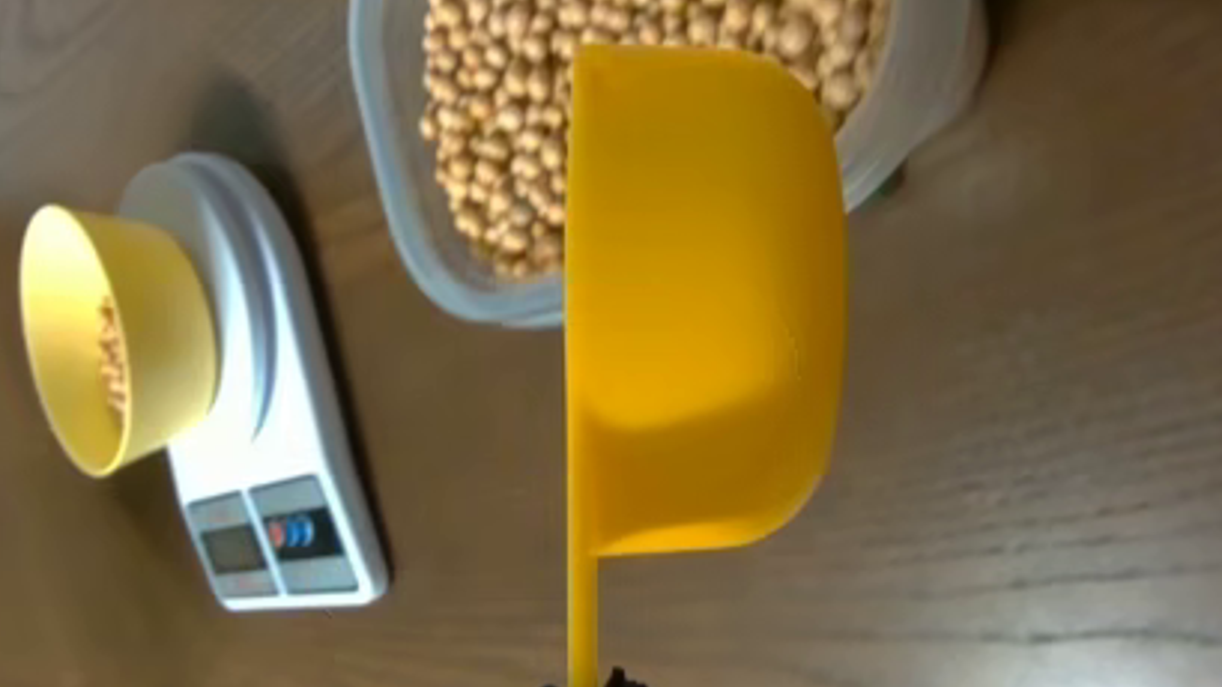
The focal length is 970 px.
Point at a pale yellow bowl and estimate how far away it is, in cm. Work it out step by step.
Location: (100, 258)
Opposite edges: (95, 215), (143, 455)
Size in pixels = √((143 - 95)² + (455 - 215)²) = 245 px
Actual size ≈ 10.2 cm
Depth = focal length · actual size / size in pixels = 970 · 10.2 / 245 = 40.4 cm
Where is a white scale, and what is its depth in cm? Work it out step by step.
Location: (270, 494)
Opposite edges: (179, 155), (302, 608)
Size in pixels = √((302 - 179)² + (608 - 155)²) = 469 px
Actual size ≈ 21.6 cm
Depth = focal length · actual size / size in pixels = 970 · 21.6 / 469 = 44.7 cm
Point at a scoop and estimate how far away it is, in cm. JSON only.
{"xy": [703, 165], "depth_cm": 9.7}
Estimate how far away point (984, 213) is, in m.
0.23
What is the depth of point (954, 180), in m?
0.23
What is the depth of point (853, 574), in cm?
27.1
